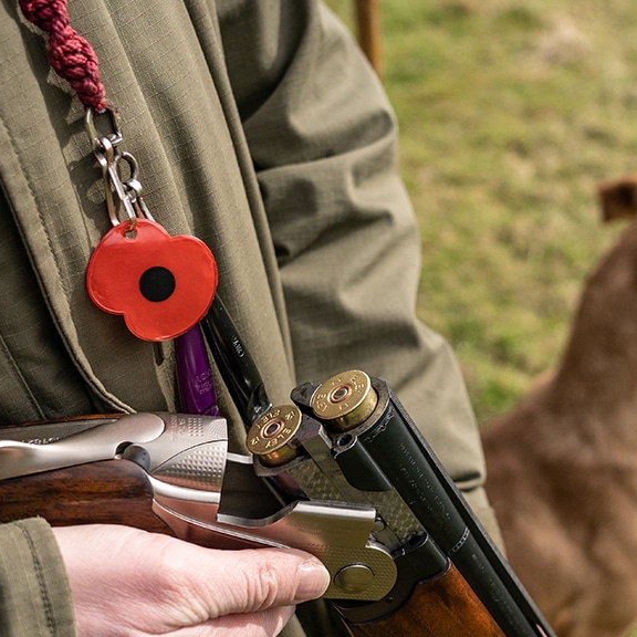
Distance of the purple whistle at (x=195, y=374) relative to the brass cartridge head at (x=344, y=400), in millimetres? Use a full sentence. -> The actual distance between the brass cartridge head at (x=344, y=400) and the purple whistle at (x=195, y=374) is close to 70 mm.
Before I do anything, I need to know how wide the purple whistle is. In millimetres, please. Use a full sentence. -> For the purple whistle, the width is 13 mm.
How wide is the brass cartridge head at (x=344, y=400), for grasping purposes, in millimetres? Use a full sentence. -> In reality, the brass cartridge head at (x=344, y=400) is 22 mm wide.
